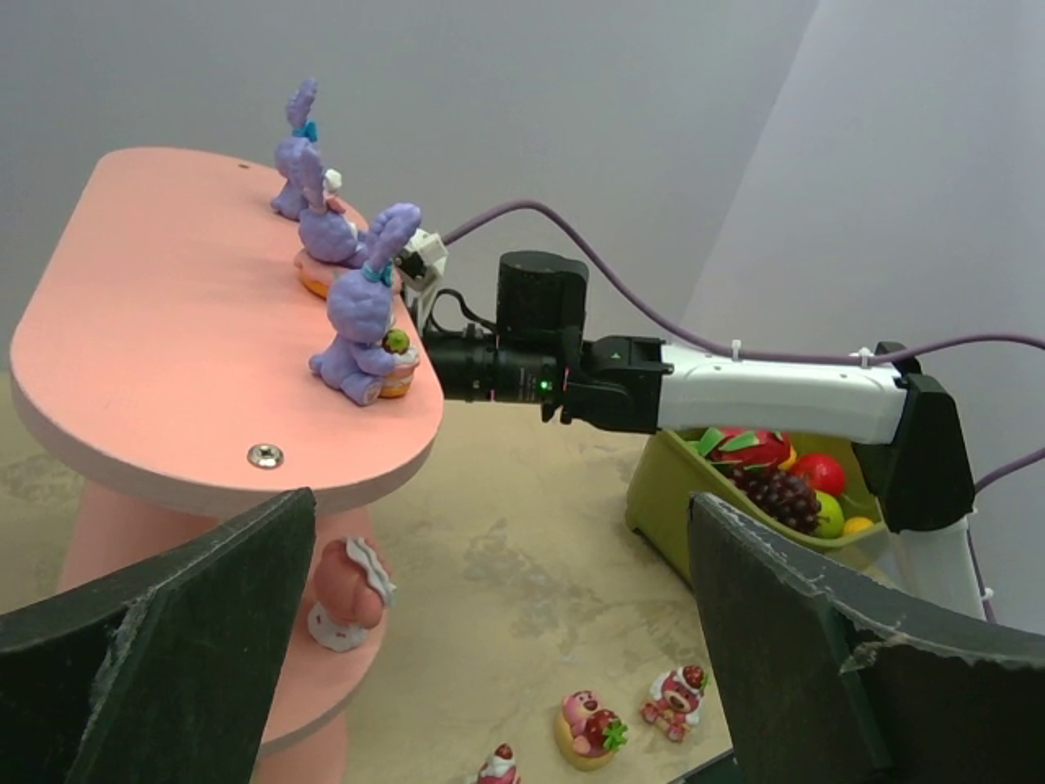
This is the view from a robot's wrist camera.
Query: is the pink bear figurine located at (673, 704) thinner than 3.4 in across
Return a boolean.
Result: true
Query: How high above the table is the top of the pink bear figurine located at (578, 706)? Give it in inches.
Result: ~1.5 in
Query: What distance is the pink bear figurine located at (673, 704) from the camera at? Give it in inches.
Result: ~23.4 in
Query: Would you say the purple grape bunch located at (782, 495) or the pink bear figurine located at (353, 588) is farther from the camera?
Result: the purple grape bunch
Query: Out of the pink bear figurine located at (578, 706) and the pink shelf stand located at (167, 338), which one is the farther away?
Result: the pink bear figurine
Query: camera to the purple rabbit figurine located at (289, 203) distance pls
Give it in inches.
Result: ~17.4 in
